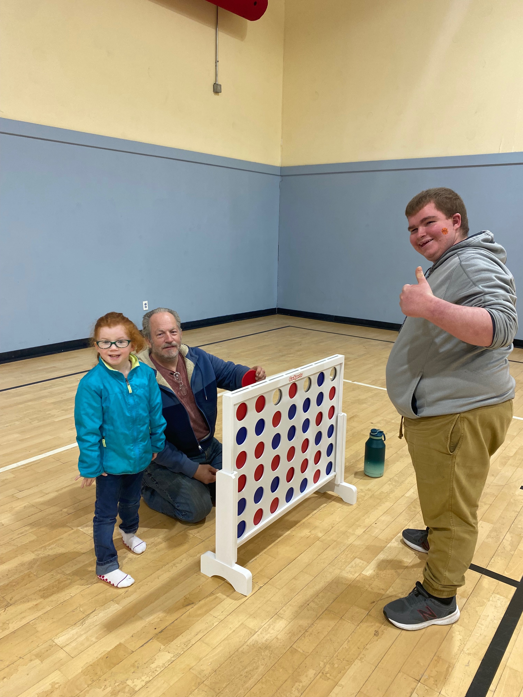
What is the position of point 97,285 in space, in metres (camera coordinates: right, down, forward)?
(-1.83, -0.71, 5.53)

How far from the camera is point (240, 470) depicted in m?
1.81

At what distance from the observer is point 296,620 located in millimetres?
1653

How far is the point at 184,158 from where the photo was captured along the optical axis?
6230mm

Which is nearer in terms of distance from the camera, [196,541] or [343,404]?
[196,541]

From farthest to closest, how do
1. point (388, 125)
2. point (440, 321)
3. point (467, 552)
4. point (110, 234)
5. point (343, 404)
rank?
point (388, 125) > point (110, 234) > point (343, 404) > point (467, 552) > point (440, 321)

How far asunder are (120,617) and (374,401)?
2.70 m

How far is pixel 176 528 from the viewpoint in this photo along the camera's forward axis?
87.0 inches

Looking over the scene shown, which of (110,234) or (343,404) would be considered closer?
(343,404)

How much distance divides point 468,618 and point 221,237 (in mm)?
5998

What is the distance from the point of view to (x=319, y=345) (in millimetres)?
5922

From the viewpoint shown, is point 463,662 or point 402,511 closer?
point 463,662

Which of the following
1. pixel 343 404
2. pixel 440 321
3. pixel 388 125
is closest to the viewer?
pixel 440 321

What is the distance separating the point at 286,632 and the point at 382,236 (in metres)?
6.05

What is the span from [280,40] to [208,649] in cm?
815

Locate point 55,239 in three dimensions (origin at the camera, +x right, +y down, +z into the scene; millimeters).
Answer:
(-2108, -1121, 5051)

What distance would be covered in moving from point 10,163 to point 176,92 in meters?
2.40

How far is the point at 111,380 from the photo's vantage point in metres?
1.70

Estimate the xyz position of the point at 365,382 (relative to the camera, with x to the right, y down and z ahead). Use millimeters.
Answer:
(929, 310, 4426)

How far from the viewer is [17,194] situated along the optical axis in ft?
15.3

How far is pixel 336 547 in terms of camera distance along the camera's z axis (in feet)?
6.79

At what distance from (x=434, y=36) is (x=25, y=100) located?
4.82 metres

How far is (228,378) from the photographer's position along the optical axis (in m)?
2.35
